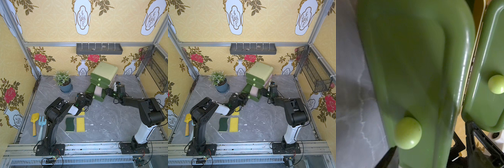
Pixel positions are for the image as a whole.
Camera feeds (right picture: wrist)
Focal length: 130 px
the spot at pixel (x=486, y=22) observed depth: 139 millimetres
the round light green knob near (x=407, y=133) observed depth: 100 millimetres
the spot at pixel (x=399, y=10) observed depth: 65 millimetres
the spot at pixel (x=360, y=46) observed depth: 92 millimetres
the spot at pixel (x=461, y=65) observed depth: 65 millimetres
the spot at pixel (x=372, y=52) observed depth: 88 millimetres
